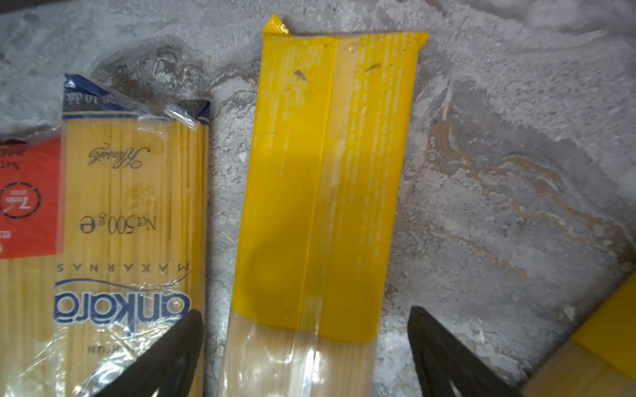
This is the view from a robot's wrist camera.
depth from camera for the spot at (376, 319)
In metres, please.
0.112 metres
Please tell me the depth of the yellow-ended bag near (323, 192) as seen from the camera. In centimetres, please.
11.2 centimetres
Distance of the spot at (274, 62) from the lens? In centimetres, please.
12.2 centimetres
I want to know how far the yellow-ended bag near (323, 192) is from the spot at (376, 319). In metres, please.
0.066 metres
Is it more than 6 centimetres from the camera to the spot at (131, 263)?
Yes
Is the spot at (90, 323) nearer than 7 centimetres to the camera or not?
No
